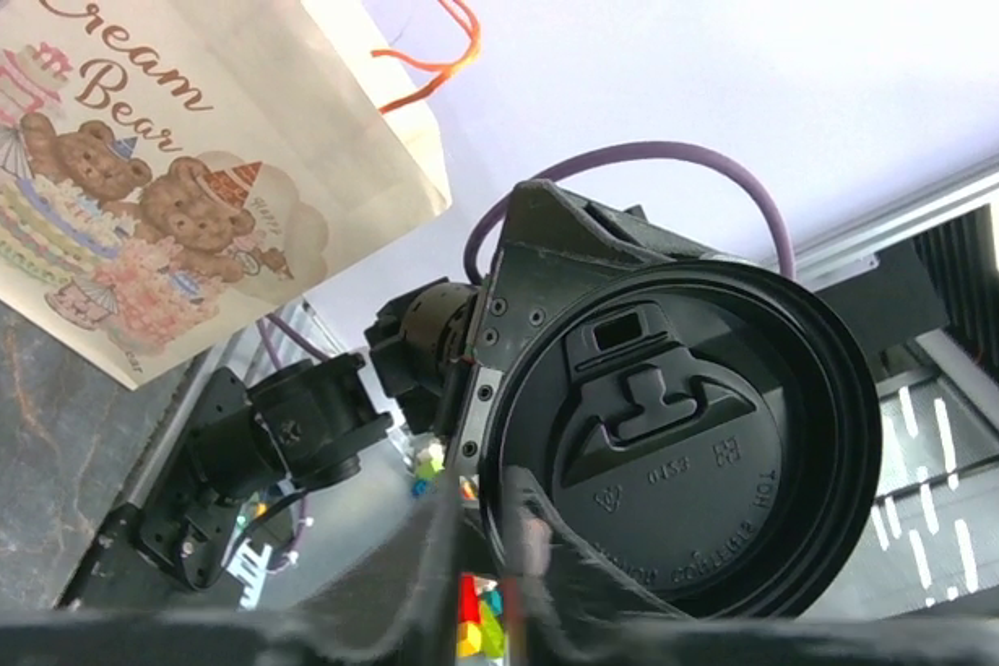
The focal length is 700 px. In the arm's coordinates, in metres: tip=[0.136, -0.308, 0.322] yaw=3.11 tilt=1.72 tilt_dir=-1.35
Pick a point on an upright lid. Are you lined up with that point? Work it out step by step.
Upright lid: at (699, 455)
Going straight down, the gripper lands: left of the image
Gap right in the image ≈ 0.036 m
Gap up in the image ≈ 0.020 m
Image right, in the arm's axes = (cos(yaw), sin(yaw)) = (cos(3.11), sin(3.11)) = (-1.000, 0.032)
Image up, in the arm's axes = (-sin(yaw), cos(yaw)) = (-0.032, -1.000)
Move = gap right * image right + gap up * image up = 0.036 * (-1.000, 0.032) + 0.020 * (-0.032, -1.000) = (-0.037, -0.019) m
Target = tip + move = (0.136, -0.308) + (-0.037, -0.019) = (0.099, -0.327) m
Length of the move = sqrt((-0.037)^2 + (-0.019)^2) = 0.042 m
Lined up (within 0.02 m)? 0.042 >= 0.02, so no
